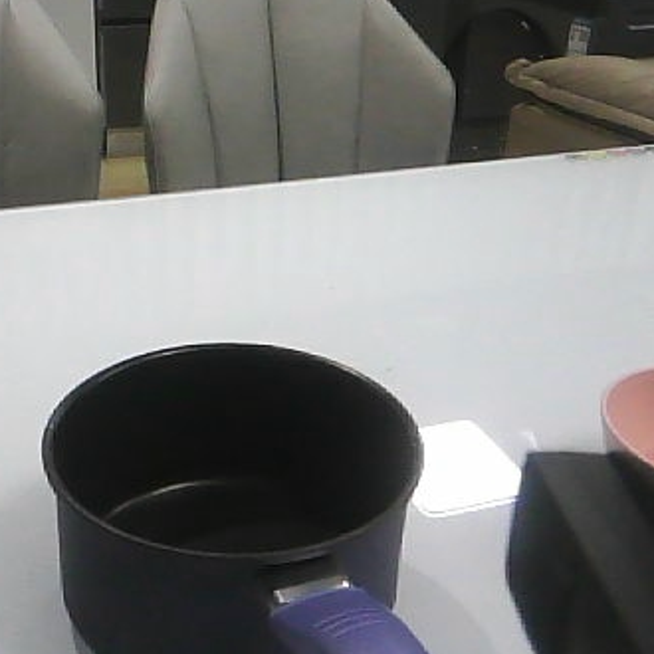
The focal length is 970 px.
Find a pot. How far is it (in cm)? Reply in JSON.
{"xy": [232, 480], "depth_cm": 53.0}
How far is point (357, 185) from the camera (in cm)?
103.2
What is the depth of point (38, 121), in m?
1.31
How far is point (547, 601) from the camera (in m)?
0.09
